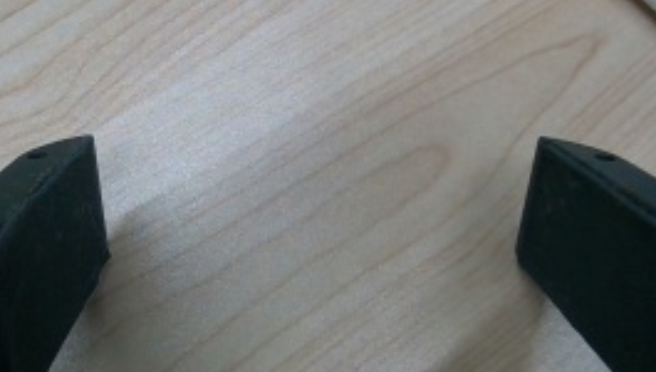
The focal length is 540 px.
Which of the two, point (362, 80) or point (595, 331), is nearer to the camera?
point (595, 331)

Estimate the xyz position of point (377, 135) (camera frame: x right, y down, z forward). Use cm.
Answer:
(1.0, -1.1, 11.4)

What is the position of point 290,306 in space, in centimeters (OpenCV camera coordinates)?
(-0.7, 2.2, 9.9)

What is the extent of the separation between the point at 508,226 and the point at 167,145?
2.77 inches

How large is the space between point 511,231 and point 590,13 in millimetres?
61

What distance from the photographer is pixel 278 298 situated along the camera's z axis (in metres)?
0.10

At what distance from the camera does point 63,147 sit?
0.272 ft

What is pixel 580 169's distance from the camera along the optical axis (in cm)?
8.1

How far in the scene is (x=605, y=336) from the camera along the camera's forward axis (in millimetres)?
77

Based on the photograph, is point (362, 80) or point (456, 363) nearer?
point (456, 363)

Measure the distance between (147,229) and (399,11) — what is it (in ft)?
0.25

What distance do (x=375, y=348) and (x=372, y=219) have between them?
24mm

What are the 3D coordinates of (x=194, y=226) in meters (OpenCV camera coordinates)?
(-0.026, 0.008, 0.102)

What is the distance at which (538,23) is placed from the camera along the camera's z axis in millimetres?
130

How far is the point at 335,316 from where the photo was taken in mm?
99

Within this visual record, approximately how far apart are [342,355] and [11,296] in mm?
56

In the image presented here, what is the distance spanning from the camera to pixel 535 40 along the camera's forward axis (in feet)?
0.42

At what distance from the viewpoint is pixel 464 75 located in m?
0.12

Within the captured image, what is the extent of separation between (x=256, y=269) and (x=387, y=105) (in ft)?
0.15

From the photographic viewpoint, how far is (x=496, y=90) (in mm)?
121
